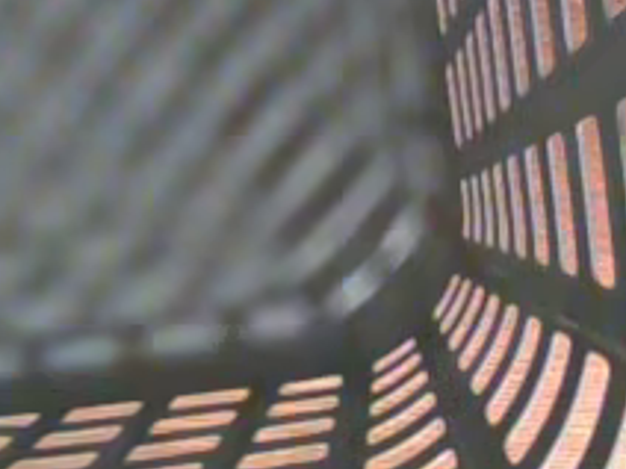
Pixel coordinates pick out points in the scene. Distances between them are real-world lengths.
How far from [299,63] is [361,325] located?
91 millimetres

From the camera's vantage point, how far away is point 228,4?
330 millimetres

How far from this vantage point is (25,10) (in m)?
0.34

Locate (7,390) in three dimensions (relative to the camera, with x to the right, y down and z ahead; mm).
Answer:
(-109, 56, 344)

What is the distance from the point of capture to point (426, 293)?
32.3 cm

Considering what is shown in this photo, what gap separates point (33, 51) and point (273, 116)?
3.44 inches

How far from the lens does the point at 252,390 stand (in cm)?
32.7

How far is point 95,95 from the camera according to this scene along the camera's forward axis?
0.34m

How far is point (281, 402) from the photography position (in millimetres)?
312

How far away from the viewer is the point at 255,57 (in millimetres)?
329

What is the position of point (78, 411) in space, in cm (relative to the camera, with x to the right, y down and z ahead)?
(-8.3, 6.3, 33.9)

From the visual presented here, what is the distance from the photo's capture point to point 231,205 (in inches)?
13.06

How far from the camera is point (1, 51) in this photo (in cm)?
34.0

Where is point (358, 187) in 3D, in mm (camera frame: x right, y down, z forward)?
(16, -16, 326)
